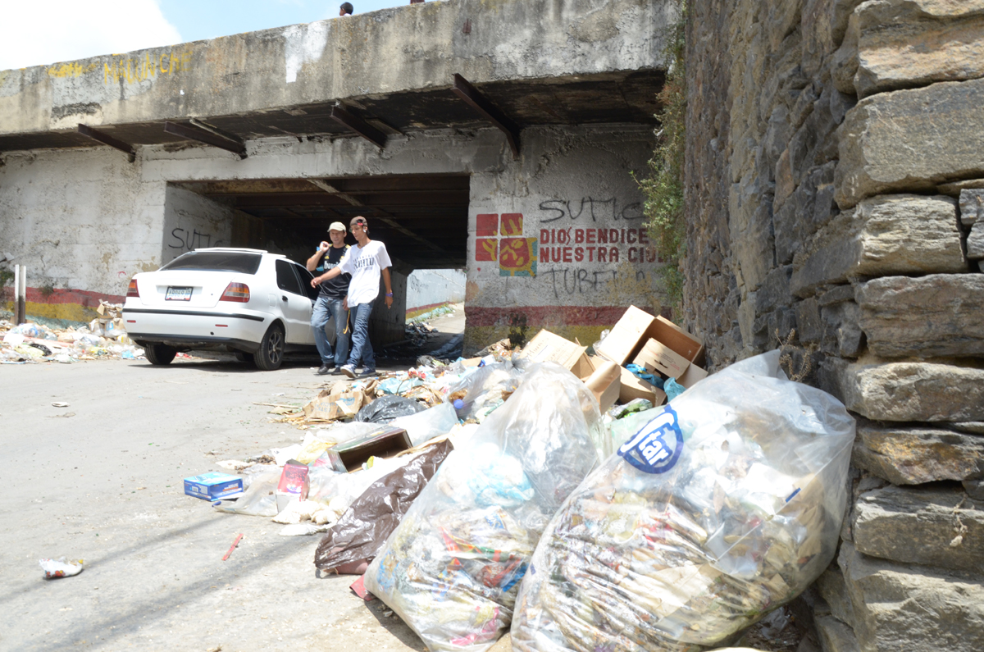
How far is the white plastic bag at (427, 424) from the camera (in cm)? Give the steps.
Edge pixels: (390, 425), (452, 404)
Physical span ≈ 37.9 cm
Span in the image = sqrt((452 - 390)^2 + (425 - 404)^2) = 65 px
Focal length ≈ 650 px
Depth = focal length * physical span / span in the image = 650 * 37.9 / 65 = 379.0 cm
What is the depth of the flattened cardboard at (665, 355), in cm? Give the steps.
Edge pixels: (641, 349), (682, 374)
Physical span ≈ 33.3 cm
Span in the image = sqrt((682 - 641)^2 + (374 - 349)^2) = 48 px
Depth = focal length * physical span / span in the image = 650 * 33.3 / 48 = 450.9 cm
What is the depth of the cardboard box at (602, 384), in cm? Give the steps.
Edge pixels: (609, 360), (601, 413)
Physical span ≈ 30.4 cm
Span in the image = sqrt((609 - 601)^2 + (413 - 360)^2) = 54 px
Depth = focal length * physical span / span in the image = 650 * 30.4 / 54 = 365.9 cm
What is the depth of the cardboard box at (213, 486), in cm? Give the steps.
Edge pixels: (184, 491), (242, 481)
Physical span ≈ 29.1 cm
Span in the image = sqrt((242 - 184)^2 + (491 - 481)^2) = 59 px
Depth = focal length * physical span / span in the image = 650 * 29.1 / 59 = 320.6 cm
